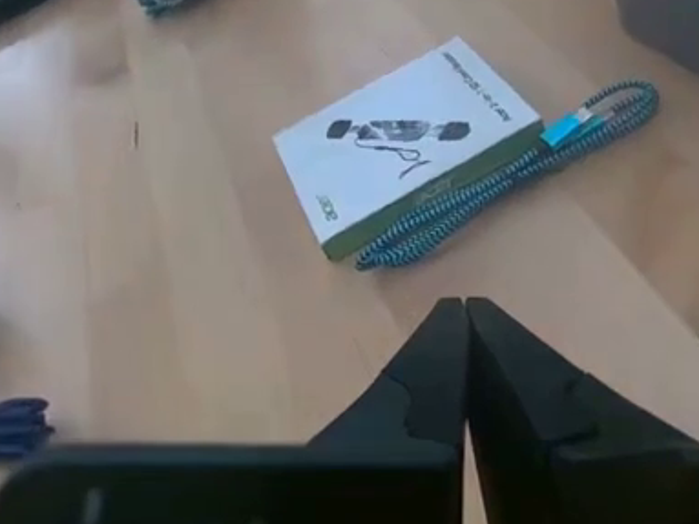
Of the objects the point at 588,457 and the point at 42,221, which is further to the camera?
the point at 42,221

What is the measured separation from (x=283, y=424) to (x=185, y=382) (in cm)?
5.6

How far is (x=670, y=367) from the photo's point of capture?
7.87 inches

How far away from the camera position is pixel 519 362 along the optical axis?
8.0 centimetres

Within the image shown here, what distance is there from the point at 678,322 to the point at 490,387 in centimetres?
15.8

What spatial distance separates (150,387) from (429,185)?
6.13 inches

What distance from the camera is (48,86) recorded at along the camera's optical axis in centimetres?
48.4

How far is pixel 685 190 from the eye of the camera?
0.236 meters

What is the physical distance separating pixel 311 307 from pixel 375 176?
0.068 meters

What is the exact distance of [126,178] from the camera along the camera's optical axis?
378 mm

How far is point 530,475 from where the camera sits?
68 mm

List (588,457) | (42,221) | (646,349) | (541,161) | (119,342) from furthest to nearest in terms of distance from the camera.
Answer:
(42,221) → (119,342) → (541,161) → (646,349) → (588,457)

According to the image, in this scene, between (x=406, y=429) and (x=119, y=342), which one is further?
(x=119, y=342)

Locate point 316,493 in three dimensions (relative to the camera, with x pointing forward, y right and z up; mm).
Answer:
(36, -2, -14)

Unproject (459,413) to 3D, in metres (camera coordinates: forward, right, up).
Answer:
(0.068, 0.013, -0.017)

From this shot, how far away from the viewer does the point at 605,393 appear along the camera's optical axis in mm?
70

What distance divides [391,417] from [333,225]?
0.690 ft

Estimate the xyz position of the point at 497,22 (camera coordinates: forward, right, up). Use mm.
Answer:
(339, 87, 141)

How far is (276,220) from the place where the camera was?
1.019ft

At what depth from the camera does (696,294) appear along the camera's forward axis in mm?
210

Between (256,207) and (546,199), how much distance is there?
0.151m

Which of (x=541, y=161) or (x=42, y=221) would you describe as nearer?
(x=541, y=161)

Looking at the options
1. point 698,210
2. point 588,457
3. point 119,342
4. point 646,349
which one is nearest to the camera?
point 588,457
